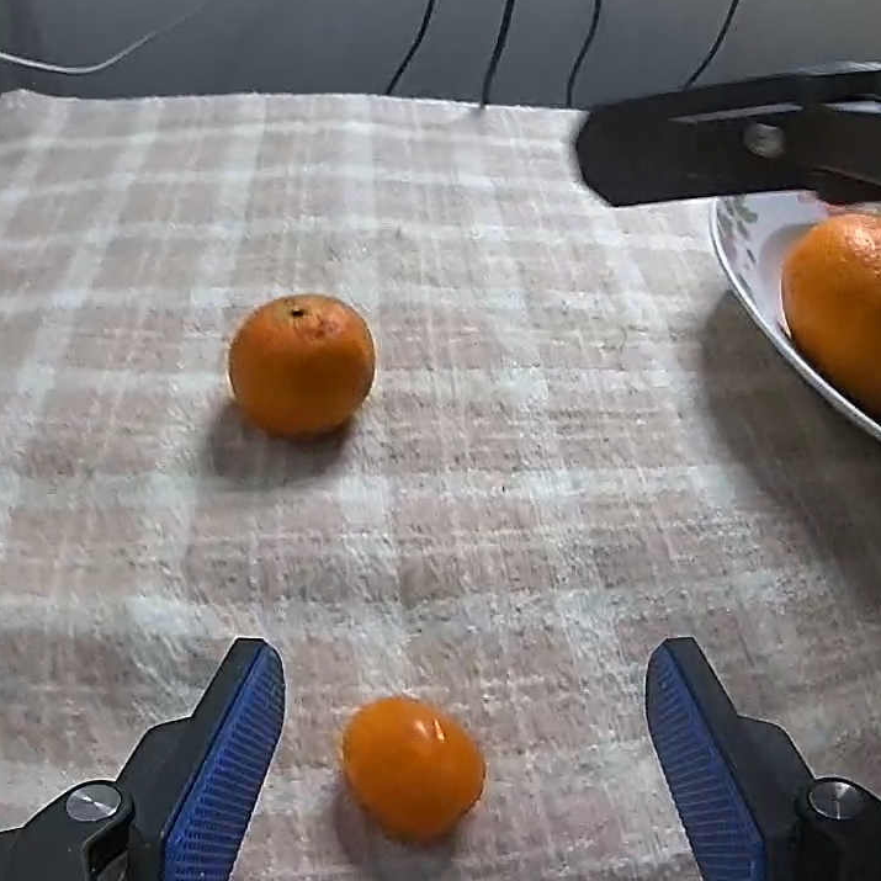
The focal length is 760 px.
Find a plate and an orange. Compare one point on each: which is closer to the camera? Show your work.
Plate: pixel (758, 231), depth ~ 26.5 cm
Orange: pixel (298, 359), depth ~ 18.3 cm
Depths: 18.3 < 26.5
Answer: orange
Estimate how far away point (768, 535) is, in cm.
19.8
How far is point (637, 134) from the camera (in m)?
0.115
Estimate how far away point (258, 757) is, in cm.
9.9
